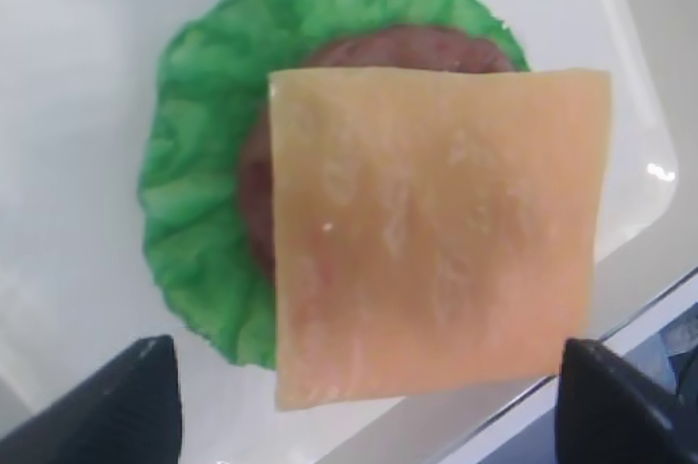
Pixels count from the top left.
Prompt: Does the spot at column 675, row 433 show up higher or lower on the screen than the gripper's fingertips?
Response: Lower.

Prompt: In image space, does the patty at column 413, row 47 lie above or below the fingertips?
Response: Above.

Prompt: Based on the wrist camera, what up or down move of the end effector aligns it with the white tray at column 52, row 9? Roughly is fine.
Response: 2 in up.

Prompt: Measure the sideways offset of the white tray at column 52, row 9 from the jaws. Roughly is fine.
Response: 3 in left.

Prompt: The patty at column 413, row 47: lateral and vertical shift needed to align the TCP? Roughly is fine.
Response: 0 in right, then 2 in up.

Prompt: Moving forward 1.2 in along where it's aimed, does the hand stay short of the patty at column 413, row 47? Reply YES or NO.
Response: YES.

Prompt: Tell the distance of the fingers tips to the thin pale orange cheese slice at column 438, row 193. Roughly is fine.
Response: Approximately 2 in.

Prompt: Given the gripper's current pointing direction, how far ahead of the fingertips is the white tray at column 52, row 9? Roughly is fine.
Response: Approximately 3 in.

